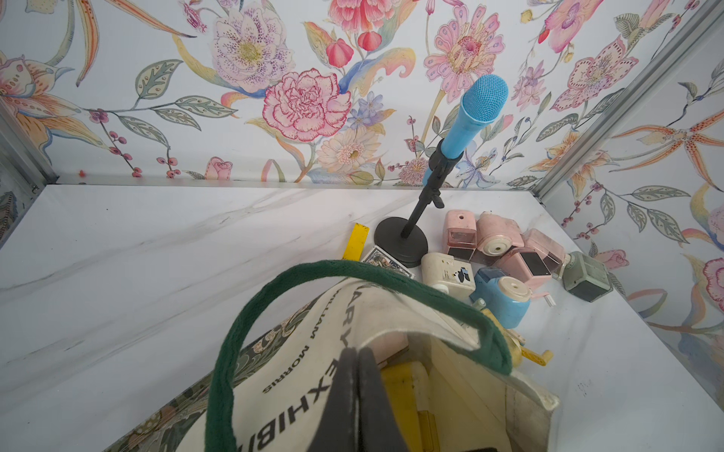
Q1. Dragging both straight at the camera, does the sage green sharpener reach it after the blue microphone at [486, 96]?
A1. yes

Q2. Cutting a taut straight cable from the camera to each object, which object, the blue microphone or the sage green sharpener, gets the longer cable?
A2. the sage green sharpener

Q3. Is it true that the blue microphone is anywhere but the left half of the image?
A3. yes

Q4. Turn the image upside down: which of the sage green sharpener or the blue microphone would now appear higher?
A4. the sage green sharpener

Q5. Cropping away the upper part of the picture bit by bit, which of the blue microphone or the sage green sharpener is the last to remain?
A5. the sage green sharpener

